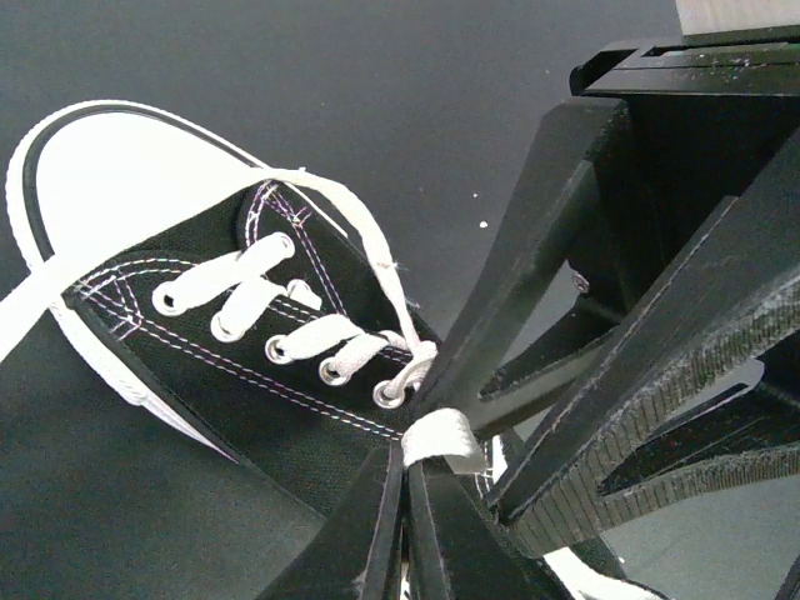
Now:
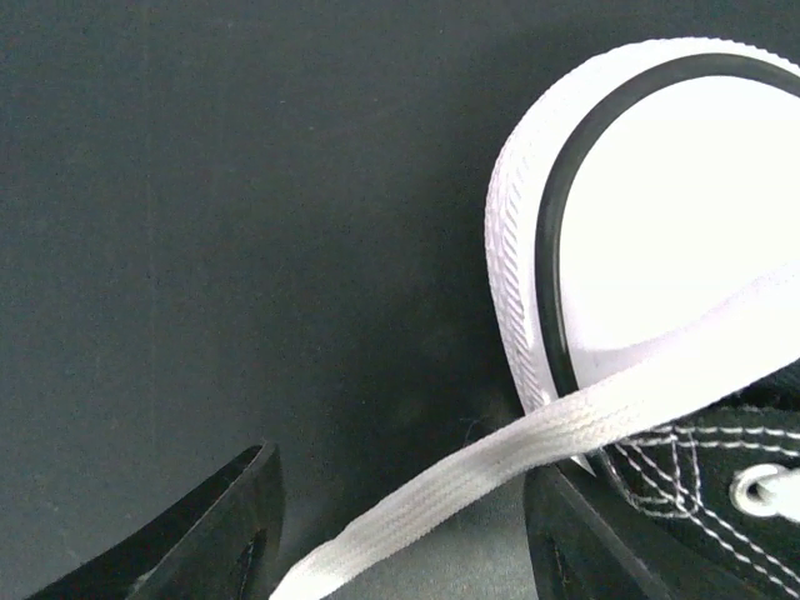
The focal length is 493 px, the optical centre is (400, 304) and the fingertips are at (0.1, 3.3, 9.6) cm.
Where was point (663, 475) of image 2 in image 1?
[116, 304]
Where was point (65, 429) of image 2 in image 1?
out of view
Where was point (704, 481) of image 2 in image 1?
[138, 301]
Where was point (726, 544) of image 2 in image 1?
[164, 340]
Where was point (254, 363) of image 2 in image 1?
out of view
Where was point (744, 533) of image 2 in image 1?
[173, 331]
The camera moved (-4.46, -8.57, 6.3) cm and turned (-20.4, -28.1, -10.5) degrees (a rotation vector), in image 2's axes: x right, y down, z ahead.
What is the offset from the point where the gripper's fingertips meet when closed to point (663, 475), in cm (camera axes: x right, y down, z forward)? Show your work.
In image 1: (116, 304)
Lens distortion: small
With the camera's turn undone = (116, 304) rotated by (20.4, 28.1, 10.5) degrees = (395, 103)
Disparity in y = 103 - 475 = -372 px
Pixels from centre = 103 - 304 = -201 px
Depth = (focal length * move down - pixels from centre * move ahead) / disparity = (493 * (-8.57) - (-201) * 6.3) / (-372) = (-4225.01 - (-1266.3)) / (-372) = -2958.71 / (-372) = 8.0 cm
Right of the camera = (x - centre x) * depth / focal length = (663 - 400) * 8.0 / 493 = 4.3 cm
Down from the camera = (y - centre y) * depth / focal length = (475 - 304) * 8.0 / 493 = 2.8 cm
From the fingertips = (right, down, depth) - fingertips = (4.3, 2.8, 8.0) - (0.1, 3.3, 9.6) = (4.2, -0.5, -1.6) cm
Between the fingers? maybe
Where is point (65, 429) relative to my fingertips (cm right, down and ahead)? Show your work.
In image 1: out of view, so can't triangulate
Depth ≈ 11.8 cm
Right of the camera = (x - centre x) * depth / focal length = (65 - 400) * 11.8 / 493 = -8.0 cm
Down from the camera = (y - centre y) * depth / focal length = (429 - 304) * 11.8 / 493 = 3.0 cm
From the fingertips = (right, down, depth) - fingertips = (-8.0, 3.0, 11.8) - (0.1, 3.3, 9.6) = (-8.1, -0.3, 2.2) cm
Between the fingers? no
